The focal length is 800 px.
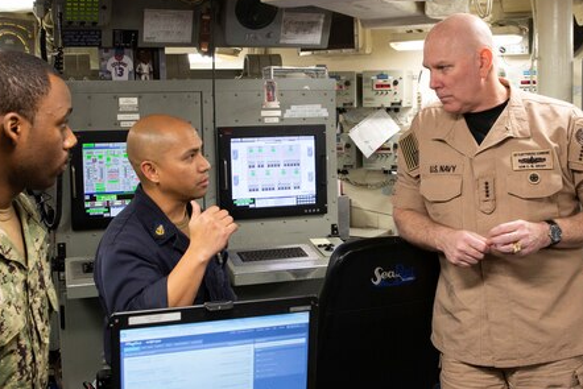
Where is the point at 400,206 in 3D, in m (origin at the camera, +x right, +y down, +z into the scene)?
(0.39, 0.04, 2.85)

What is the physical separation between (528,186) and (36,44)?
17.7ft

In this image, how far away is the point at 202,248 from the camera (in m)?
2.12

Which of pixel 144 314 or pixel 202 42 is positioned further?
pixel 202 42

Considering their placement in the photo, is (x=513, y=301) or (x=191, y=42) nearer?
(x=513, y=301)

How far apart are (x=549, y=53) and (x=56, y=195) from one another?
3945mm

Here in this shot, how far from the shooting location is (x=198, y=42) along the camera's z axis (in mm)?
4449

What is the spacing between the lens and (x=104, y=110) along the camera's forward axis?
417 cm

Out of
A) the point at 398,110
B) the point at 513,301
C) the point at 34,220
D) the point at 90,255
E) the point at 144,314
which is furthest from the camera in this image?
the point at 398,110

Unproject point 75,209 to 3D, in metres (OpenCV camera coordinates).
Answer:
(-1.12, 0.08, 4.11)

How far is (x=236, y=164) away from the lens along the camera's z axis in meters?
4.37

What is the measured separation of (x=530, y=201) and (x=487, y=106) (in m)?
0.34

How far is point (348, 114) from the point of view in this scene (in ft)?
25.6

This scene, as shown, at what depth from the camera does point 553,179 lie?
2.57m

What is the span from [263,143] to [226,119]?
0.24 metres

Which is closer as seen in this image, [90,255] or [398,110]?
[90,255]

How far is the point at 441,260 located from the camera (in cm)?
260

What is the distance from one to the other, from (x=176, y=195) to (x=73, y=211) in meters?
1.93

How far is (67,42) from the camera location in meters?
4.25

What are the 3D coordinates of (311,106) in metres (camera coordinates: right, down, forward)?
(0.12, -0.51, 4.58)

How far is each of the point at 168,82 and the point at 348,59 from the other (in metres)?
4.92

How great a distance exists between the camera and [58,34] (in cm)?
423

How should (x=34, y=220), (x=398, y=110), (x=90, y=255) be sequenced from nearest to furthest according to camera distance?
(x=34, y=220) < (x=90, y=255) < (x=398, y=110)
